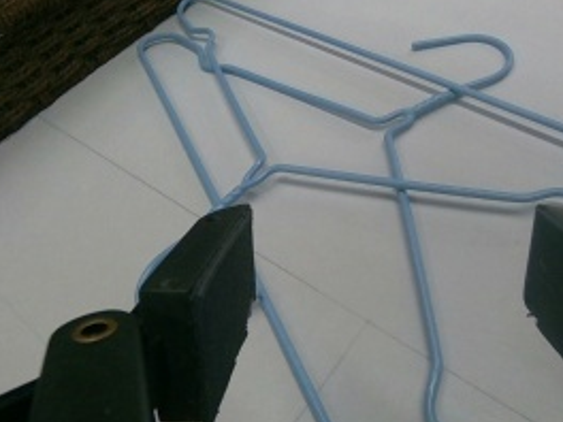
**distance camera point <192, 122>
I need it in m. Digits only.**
0.305

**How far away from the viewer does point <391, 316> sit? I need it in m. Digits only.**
0.191

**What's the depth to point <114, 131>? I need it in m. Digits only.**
0.321

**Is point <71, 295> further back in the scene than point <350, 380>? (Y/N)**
Y.

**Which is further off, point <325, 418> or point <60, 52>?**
point <60, 52>

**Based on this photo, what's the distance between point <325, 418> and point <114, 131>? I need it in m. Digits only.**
0.232

